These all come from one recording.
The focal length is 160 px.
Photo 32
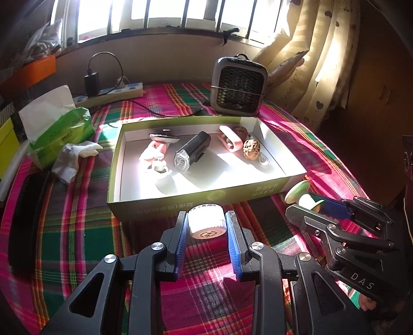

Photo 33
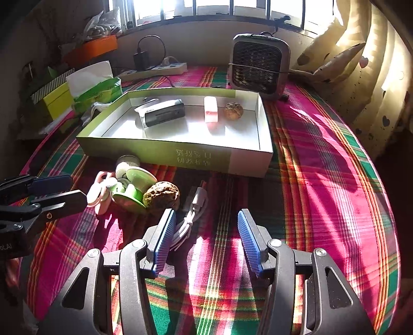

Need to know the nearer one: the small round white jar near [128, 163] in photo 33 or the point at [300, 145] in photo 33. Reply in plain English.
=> In the comparison between the small round white jar near [128, 163] in photo 33 and the point at [300, 145] in photo 33, the closer to the camera is the small round white jar near [128, 163] in photo 33.
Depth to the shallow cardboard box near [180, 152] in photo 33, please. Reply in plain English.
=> The distance between the lens and the shallow cardboard box near [180, 152] in photo 33 is 14.8 centimeters.
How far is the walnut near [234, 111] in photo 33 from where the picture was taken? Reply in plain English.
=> The camera sees the walnut near [234, 111] in photo 33 at a depth of 20.9 centimeters.
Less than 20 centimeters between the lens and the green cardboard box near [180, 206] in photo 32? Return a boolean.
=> True
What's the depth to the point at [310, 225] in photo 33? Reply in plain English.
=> The distance between the lens and the point at [310, 225] in photo 33 is 12.0 centimeters.
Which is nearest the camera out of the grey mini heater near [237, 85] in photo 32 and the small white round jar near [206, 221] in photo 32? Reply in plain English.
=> Looking at the grey mini heater near [237, 85] in photo 32 and the small white round jar near [206, 221] in photo 32, the camera sits closer to the small white round jar.
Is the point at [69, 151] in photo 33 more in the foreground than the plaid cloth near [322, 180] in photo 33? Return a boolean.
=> False
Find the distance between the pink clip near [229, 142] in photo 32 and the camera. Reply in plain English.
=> Relative to the camera, the pink clip near [229, 142] in photo 32 sits at a depth of 25.0 centimeters.
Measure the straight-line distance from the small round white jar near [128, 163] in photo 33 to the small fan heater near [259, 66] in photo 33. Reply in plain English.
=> The Euclidean distance from the small round white jar near [128, 163] in photo 33 to the small fan heater near [259, 66] in photo 33 measures 27.3 centimeters.
